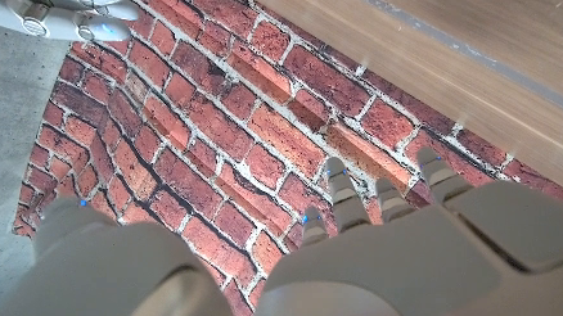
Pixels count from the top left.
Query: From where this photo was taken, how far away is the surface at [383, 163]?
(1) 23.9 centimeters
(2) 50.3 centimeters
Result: 2
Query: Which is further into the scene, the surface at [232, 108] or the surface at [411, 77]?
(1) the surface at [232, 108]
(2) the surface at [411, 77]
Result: 1
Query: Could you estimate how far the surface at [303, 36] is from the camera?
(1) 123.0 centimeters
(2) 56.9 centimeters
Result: 2
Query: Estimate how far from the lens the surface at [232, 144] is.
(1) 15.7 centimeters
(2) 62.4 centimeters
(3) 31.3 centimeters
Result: 2
